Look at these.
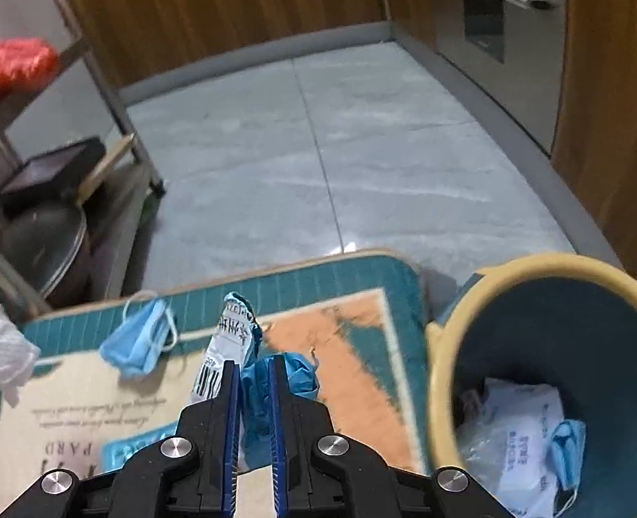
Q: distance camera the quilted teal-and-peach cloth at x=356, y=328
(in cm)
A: 32.5cm
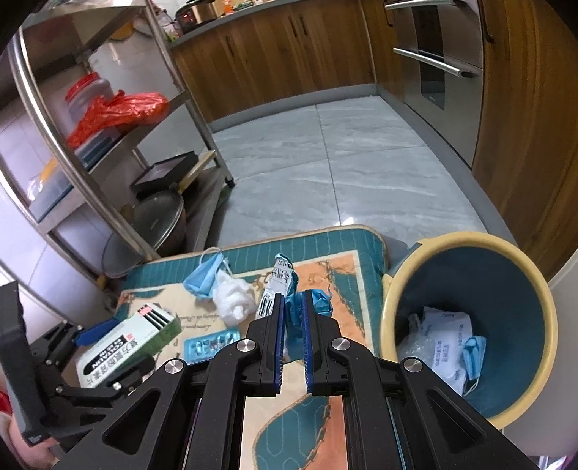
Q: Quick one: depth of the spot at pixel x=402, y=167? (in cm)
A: 76.8cm
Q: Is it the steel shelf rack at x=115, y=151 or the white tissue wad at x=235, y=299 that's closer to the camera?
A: the white tissue wad
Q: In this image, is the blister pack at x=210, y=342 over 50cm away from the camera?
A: no
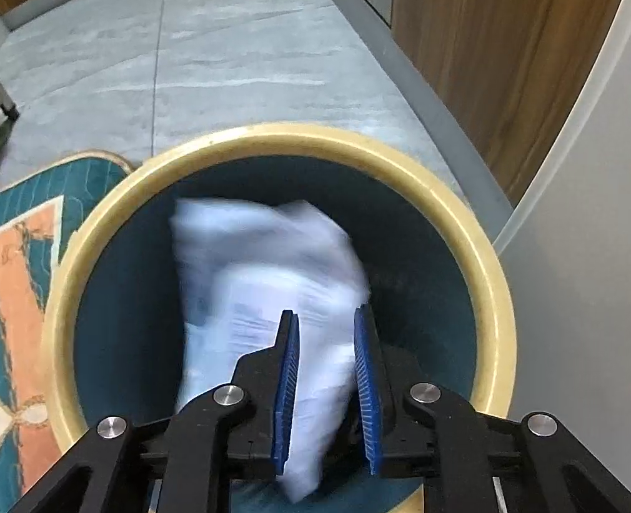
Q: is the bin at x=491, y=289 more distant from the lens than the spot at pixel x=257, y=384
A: yes
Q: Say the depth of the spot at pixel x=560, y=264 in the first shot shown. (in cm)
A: 30.1cm
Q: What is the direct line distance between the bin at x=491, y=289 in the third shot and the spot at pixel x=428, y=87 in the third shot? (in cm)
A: 42.1cm
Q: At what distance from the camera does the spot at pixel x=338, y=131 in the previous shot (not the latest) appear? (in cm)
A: 105.8cm
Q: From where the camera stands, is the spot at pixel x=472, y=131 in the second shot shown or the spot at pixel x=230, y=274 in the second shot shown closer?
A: the spot at pixel x=230, y=274 in the second shot shown
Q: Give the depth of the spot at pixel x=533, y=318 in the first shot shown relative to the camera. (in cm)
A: 34.1cm
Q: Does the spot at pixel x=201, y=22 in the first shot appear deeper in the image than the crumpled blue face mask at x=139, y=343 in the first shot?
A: yes
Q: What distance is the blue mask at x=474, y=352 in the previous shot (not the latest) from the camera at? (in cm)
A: 26.7cm
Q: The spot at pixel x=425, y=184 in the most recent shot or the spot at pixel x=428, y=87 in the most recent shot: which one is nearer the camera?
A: the spot at pixel x=425, y=184 in the most recent shot
